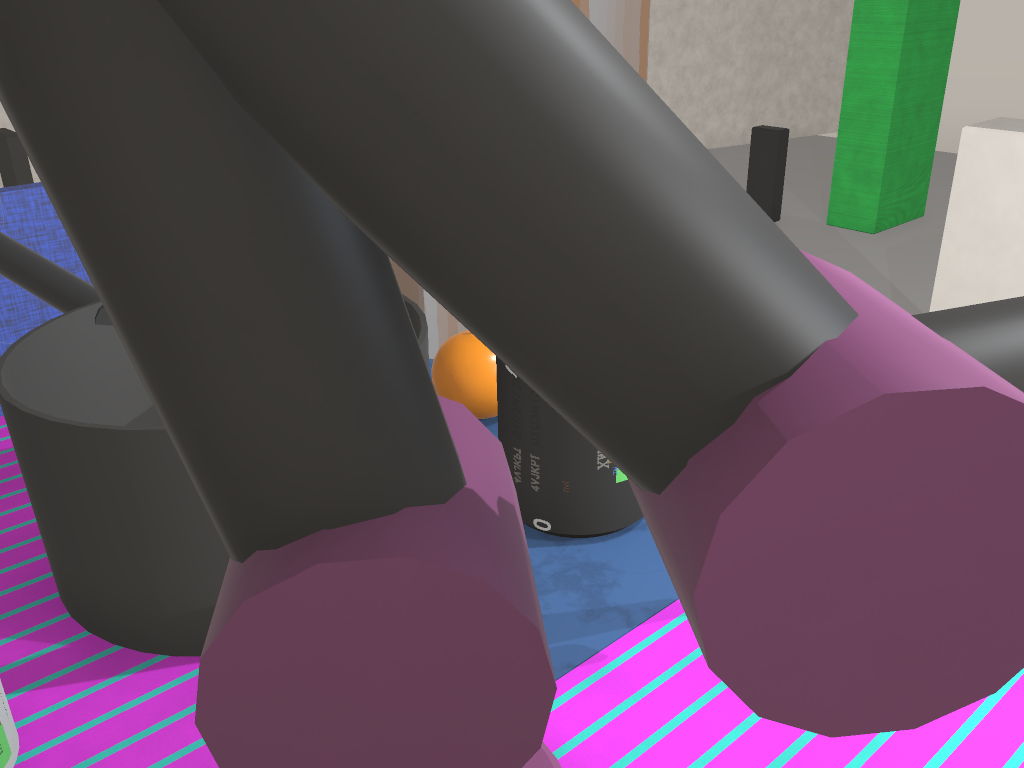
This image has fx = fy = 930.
The depth of the spot at 68,317 is 19 inches.
The range from the camera to the spot at 558,173 is 7 inches.
From the camera's viewpoint, the farther of the spot at 30,603 and the spot at 284,227 is the spot at 30,603.
The photo places the spot at 113,560 at a depth of 15 inches.
